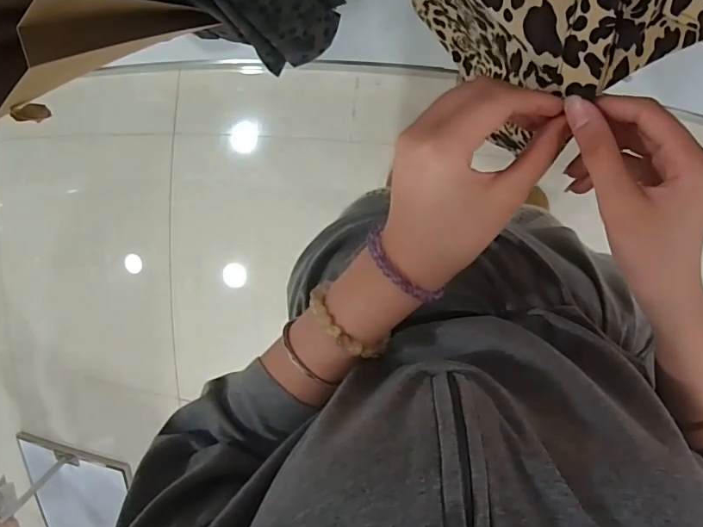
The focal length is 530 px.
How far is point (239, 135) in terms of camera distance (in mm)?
1519

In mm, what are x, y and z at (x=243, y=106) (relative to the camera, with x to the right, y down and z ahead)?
(-324, -451, 1473)

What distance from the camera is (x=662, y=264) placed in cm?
22.8

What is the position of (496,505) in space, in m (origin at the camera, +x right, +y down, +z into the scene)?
(0.053, 0.094, 0.185)

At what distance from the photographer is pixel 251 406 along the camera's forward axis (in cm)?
33.1

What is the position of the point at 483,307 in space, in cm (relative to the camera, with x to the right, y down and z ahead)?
(8.8, 2.9, 34.8)

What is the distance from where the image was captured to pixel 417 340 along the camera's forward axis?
331 mm

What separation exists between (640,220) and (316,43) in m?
0.862

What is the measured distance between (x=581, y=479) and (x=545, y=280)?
0.618ft

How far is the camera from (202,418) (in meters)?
0.338

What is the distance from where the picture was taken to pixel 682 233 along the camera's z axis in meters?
0.216

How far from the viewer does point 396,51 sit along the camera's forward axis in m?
1.250

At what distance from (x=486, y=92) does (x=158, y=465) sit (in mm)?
286

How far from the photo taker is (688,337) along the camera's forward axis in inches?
9.61

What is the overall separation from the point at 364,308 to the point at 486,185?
0.317 feet

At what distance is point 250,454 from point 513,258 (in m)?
0.227

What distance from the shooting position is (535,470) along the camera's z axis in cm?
19.6
